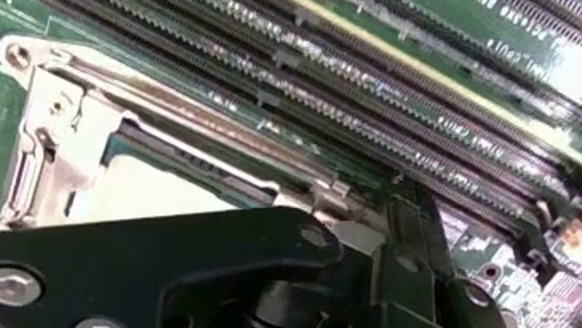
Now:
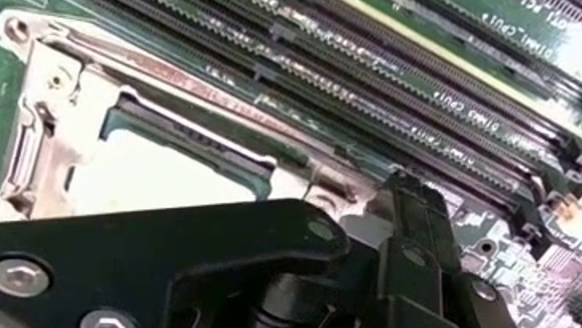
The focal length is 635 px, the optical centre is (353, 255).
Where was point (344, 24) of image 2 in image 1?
[348, 51]
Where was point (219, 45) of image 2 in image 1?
[222, 72]
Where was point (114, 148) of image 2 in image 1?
[115, 173]
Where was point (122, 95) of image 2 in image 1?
[124, 120]
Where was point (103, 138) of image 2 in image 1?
[104, 164]
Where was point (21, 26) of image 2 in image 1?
[22, 52]
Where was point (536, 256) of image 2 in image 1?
[542, 282]
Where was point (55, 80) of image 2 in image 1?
[56, 106]
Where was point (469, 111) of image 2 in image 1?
[473, 136]
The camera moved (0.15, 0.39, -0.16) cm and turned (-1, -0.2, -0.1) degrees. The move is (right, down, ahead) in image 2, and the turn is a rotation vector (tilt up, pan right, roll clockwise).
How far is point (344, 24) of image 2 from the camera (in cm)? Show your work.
Match in image 1: (348, 51)
Lens distortion: small
Without the rotation = (348, 51) rotated by (1, 0.2, 0.1) degrees = (351, 39)
Parallax in y = 39 − 24 = 15 px
Pixels from centre = 39 − 255 = -216 px
Depth = (focal length × move down − pixels from centre × move ahead) / parallax = (635 × 0.39 − (-216) × (-0.16)) / 15 = (247.65 − 34.56) / 15 = 213.09 / 15 = 14.2 cm
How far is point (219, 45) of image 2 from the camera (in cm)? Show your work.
Match in image 1: (222, 72)
Lens distortion: small
Without the rotation = (222, 72) rotated by (1, 0.2, 0.1) degrees = (224, 60)
Parallax in y = 60 − 45 = 15 px
Pixels from centre = 60 − 255 = -195 px
Depth = (focal length × move down − pixels from centre × move ahead) / parallax = (635 × 0.39 − (-195) × (-0.16)) / 15 = (247.65 − 31.2) / 15 = 216.45 / 15 = 14.4 cm
